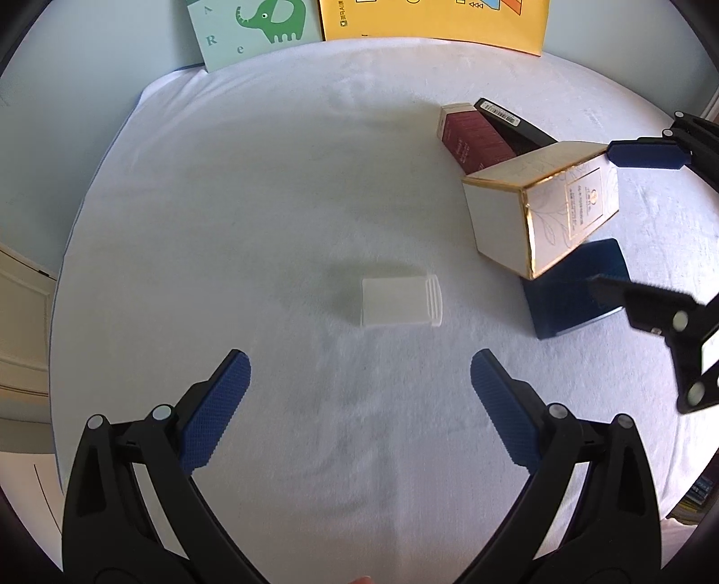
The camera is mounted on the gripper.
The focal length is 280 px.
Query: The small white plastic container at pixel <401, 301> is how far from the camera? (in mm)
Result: 148 millimeters.
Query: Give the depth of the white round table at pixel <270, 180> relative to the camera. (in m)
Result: 0.182 meters.
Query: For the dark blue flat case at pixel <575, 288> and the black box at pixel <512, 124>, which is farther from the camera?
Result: The black box.
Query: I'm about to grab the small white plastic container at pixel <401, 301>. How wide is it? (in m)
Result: 0.026 meters.
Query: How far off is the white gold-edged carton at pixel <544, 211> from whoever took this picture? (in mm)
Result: 102 millimeters.
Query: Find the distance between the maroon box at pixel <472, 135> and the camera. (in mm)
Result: 151 millimeters.
